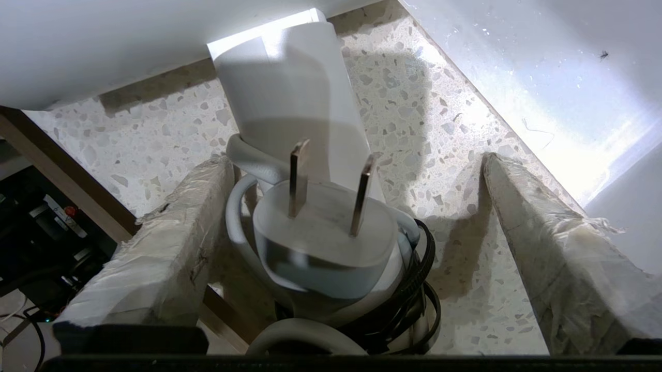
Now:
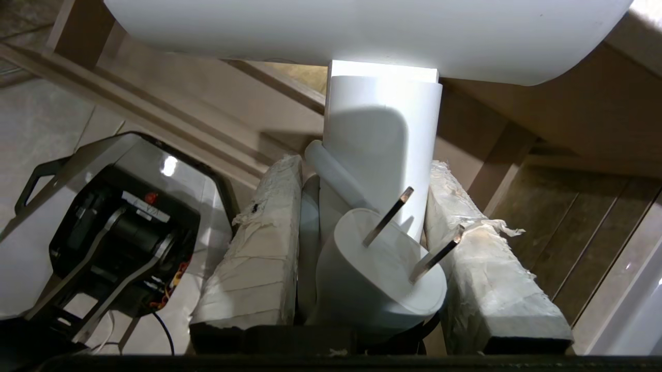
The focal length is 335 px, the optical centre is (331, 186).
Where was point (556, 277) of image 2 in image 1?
out of view
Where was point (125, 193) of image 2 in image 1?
[46, 196]
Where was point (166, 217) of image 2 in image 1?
[83, 233]
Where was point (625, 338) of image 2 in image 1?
out of view
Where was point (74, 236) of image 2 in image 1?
out of view
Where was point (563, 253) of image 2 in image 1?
out of view
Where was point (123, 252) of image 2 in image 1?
[38, 247]
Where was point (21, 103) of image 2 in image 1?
out of view
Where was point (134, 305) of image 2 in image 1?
[43, 296]
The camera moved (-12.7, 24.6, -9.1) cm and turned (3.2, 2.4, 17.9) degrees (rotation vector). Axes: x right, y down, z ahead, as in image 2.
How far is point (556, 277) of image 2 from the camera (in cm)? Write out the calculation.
Match in image 1: out of view, so can't triangulate
Depth by eye ≈ 59.2 cm
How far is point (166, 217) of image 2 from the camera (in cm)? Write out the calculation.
Match in image 1: (83, 233)
Lens distortion: small
Corrected for the turn = (83, 233) rotated by (-3.2, -2.4, -17.9) degrees = (88, 334)
Shift in y = 334 - 217 = 117 px
Pixels from centre = 334 - 186 = 148 px
Depth = (focal length · move down - pixels from centre · move ahead) / shift = (335 · 24.6 - 148 · (-9.1)) / 117 = (8241 - (-1346.8)) / 117 = 9587.8 / 117 = 81.9 cm
